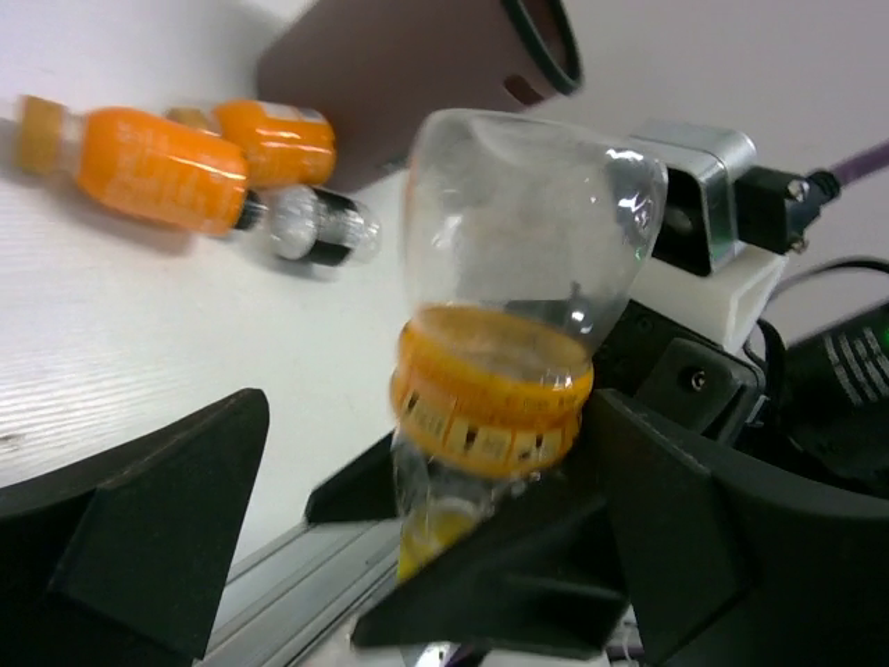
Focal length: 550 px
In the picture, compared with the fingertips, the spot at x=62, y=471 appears lower.
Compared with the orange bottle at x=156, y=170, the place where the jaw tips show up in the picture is lower.
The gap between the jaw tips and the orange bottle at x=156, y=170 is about 25.3cm.
